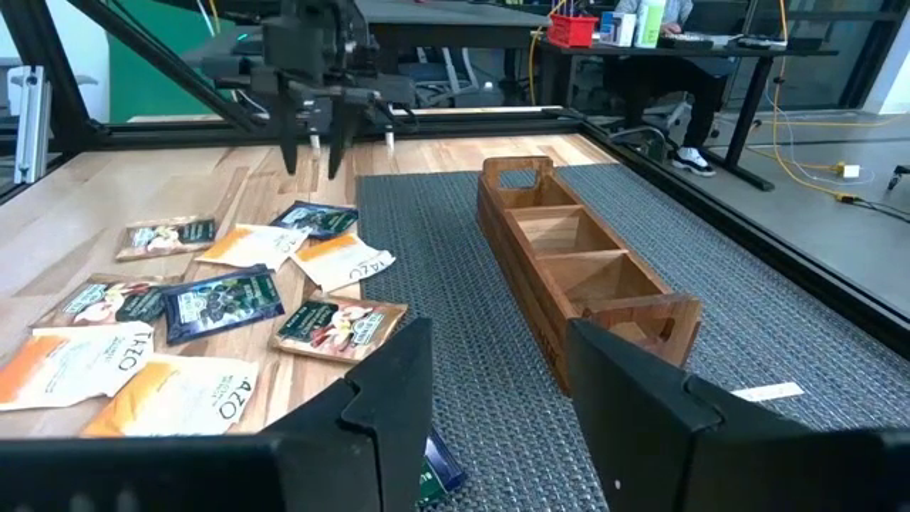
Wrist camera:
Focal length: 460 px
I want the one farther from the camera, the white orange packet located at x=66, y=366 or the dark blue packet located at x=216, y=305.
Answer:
The dark blue packet is deeper.
